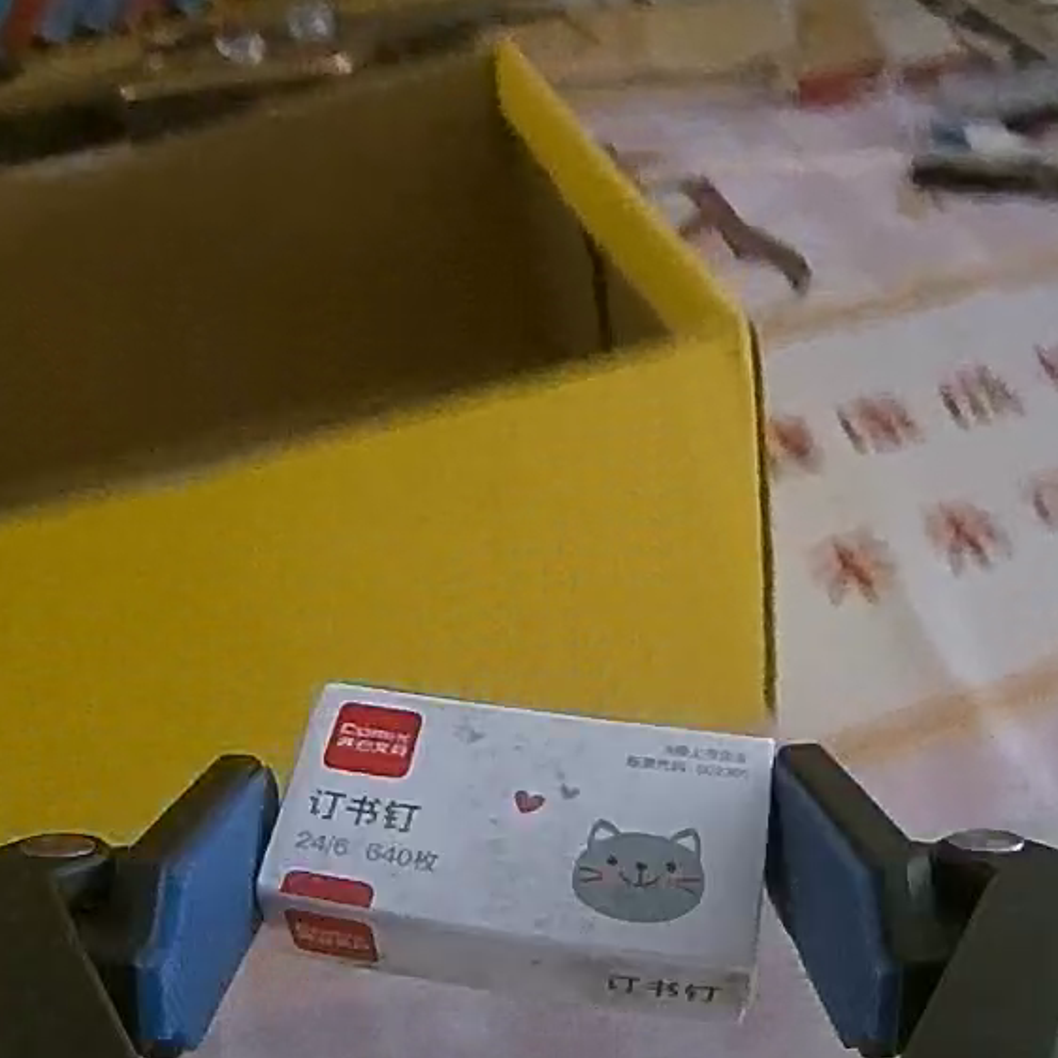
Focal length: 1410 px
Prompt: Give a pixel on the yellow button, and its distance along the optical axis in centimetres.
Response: I'd need a view that shows the yellow button, and this one doesn't.

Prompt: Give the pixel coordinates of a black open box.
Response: I don't see the black open box anywhere in the frame.

